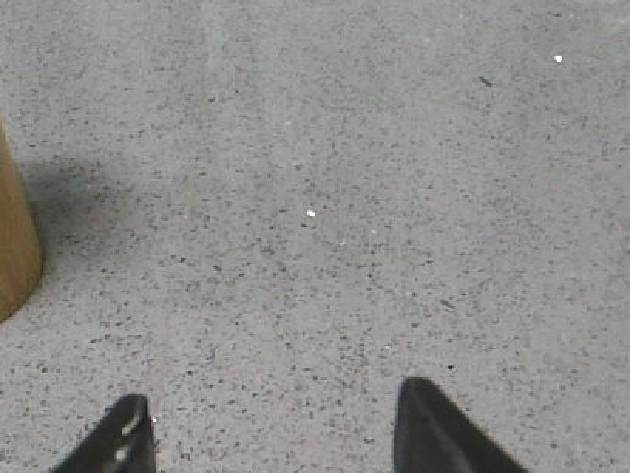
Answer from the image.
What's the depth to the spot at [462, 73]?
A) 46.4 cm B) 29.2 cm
A

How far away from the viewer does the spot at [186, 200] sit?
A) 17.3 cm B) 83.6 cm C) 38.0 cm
C

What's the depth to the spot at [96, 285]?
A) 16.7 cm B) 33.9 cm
B

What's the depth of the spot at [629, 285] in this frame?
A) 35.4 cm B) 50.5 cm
A

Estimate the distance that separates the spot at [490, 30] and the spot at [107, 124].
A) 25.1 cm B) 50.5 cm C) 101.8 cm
A

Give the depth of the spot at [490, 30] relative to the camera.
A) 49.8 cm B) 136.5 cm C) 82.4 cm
A

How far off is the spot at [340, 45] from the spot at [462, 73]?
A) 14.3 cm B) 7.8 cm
B

